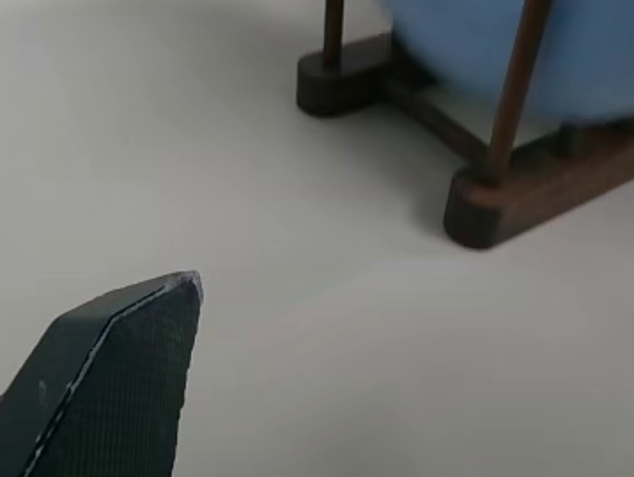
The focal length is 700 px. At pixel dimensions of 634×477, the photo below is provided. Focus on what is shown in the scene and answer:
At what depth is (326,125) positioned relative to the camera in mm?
290

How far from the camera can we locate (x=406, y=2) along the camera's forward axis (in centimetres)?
25.5

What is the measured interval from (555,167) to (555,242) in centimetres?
2.7

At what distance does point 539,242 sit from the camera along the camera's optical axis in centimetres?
24.3

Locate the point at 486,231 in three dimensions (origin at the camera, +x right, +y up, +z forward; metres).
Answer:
(0.058, 0.002, 0.234)

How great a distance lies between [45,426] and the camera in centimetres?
6.3

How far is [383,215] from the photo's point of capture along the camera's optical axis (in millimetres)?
248

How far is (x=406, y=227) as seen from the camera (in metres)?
0.244

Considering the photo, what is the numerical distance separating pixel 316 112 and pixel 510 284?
11.5cm

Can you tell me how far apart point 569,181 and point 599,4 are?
77mm

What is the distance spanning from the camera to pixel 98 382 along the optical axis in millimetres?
71

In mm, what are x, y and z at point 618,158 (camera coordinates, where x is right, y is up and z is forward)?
(117, 31, 261)

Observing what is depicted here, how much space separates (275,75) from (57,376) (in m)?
0.263

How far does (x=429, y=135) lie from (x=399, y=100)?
0.066ft

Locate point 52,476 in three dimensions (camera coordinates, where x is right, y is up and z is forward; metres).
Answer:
(-0.023, -0.021, 0.062)

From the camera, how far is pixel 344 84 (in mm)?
289

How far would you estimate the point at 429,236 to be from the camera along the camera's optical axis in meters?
0.241
